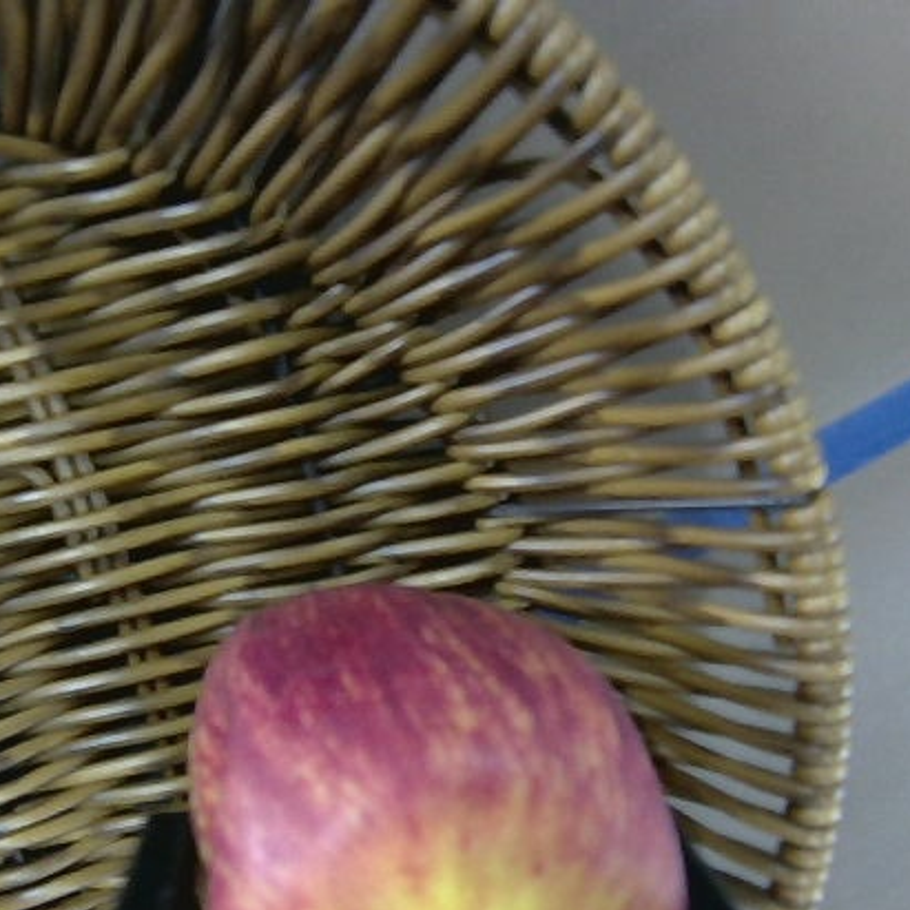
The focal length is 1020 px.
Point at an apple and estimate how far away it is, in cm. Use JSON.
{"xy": [437, 824], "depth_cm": 11.3}
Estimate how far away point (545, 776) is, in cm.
11.7
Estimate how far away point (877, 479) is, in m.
0.19
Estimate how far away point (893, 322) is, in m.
0.18
